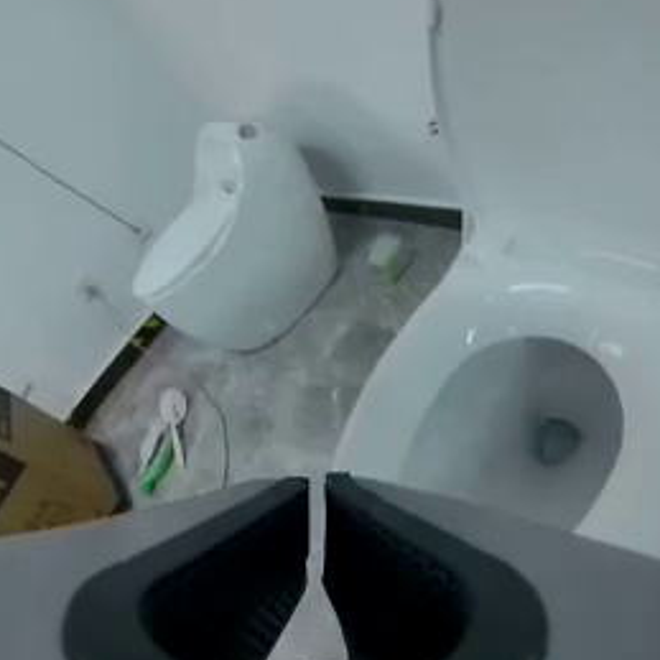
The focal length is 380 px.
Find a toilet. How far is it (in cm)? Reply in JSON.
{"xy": [245, 256], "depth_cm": 102.8}
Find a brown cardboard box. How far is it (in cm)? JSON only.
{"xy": [47, 477], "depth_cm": 89.4}
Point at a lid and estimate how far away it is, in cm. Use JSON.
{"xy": [602, 62], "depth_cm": 27.9}
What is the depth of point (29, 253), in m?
1.340
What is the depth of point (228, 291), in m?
1.050
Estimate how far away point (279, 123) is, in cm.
131.1
